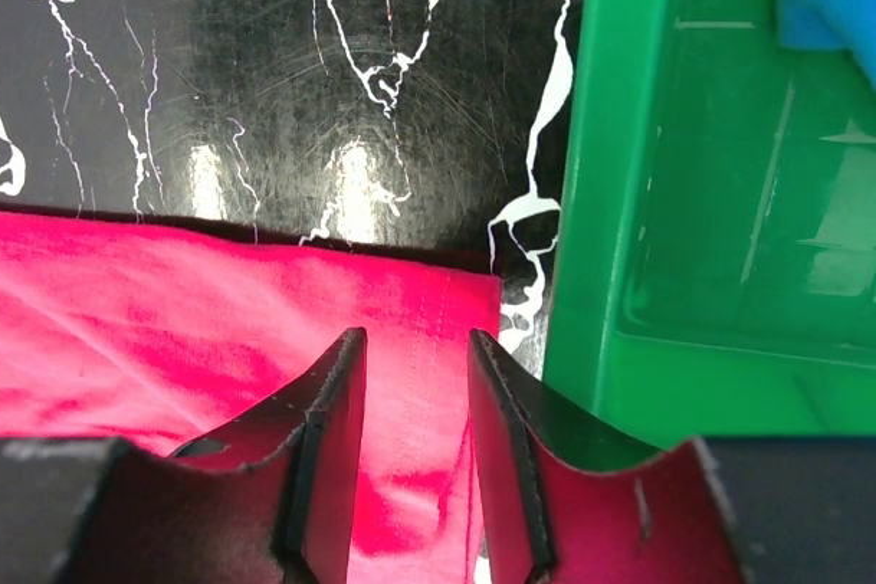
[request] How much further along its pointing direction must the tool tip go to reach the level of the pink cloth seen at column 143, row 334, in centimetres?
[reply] 3.0
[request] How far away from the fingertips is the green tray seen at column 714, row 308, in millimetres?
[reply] 82
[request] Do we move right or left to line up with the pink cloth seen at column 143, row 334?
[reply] left
